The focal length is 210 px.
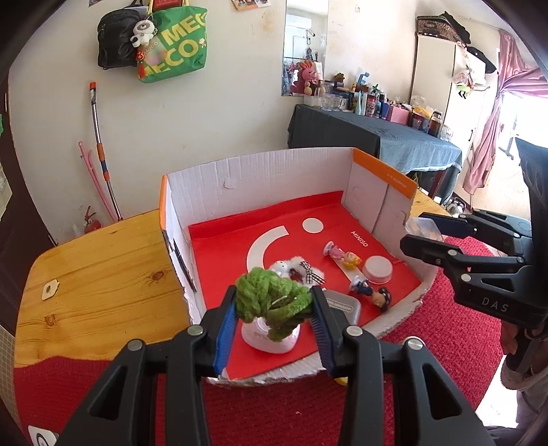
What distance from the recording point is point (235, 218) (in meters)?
0.289

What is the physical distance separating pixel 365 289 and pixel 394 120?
1.446 m

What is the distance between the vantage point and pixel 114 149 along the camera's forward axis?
82.0 centimetres

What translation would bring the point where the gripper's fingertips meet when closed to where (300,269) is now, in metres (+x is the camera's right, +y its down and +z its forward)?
(0.031, 0.001, 0.110)

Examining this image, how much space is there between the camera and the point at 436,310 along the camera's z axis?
0.204 metres

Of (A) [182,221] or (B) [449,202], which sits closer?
(A) [182,221]

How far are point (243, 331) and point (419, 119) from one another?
66.36 inches

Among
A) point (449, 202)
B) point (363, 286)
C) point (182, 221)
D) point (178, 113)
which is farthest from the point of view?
point (449, 202)

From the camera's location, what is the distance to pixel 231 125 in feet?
3.493

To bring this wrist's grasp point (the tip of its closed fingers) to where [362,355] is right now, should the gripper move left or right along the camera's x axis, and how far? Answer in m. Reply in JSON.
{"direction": "right", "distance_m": 0.030}

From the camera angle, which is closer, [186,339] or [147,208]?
[186,339]

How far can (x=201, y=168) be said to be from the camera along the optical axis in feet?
0.759

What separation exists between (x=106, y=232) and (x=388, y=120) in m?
1.534

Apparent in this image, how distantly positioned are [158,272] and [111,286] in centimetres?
8.0

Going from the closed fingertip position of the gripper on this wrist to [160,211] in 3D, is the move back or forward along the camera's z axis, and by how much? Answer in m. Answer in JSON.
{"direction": "forward", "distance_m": 0.024}

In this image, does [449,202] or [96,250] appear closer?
[96,250]

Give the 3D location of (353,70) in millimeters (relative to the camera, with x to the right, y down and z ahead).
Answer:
(548, -1163, 1033)

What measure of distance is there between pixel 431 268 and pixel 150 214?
0.455 metres

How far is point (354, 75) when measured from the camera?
106.4 centimetres

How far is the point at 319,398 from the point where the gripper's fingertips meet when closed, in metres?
0.119

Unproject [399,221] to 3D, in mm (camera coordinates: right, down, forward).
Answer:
(172, -23, 252)

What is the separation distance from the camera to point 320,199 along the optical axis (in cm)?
33.5

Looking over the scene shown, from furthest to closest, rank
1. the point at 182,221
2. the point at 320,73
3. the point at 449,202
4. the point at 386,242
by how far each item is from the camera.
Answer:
the point at 449,202, the point at 320,73, the point at 386,242, the point at 182,221

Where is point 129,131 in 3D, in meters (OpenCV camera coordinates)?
(-0.763, -0.564, 0.808)

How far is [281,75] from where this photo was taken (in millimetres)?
954

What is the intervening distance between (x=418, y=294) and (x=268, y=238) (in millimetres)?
207

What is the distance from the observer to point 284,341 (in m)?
0.162
